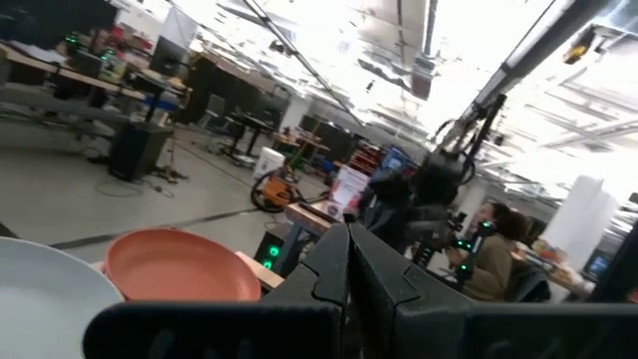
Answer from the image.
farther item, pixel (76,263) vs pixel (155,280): Pixel (155,280).
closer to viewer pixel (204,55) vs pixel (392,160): Pixel (392,160).
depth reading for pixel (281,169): 4.93 metres.
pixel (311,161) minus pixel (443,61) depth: 1.39 metres.
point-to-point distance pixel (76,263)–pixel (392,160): 2.49 metres.
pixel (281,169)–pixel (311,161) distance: 0.75 metres.
